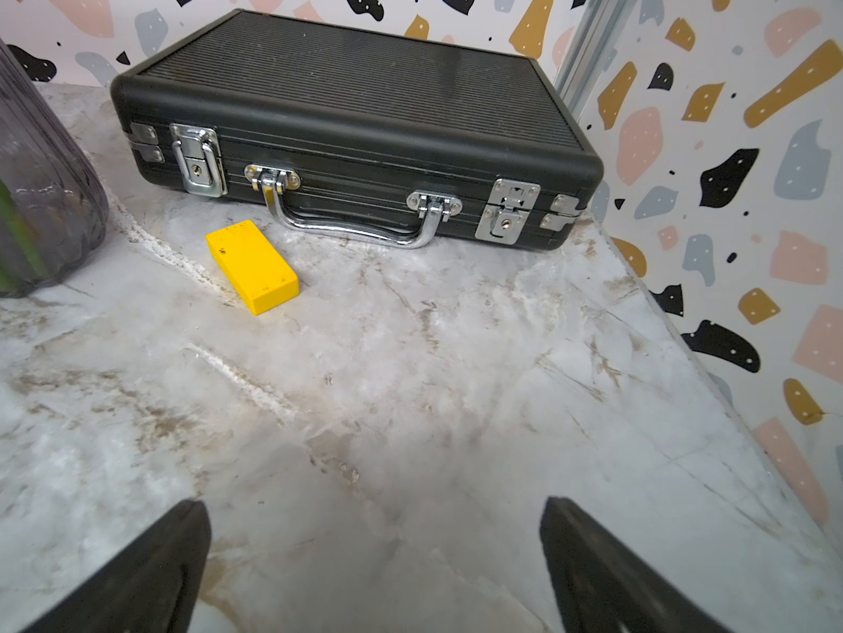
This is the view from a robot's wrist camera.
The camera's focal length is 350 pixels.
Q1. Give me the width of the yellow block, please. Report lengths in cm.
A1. 3.1

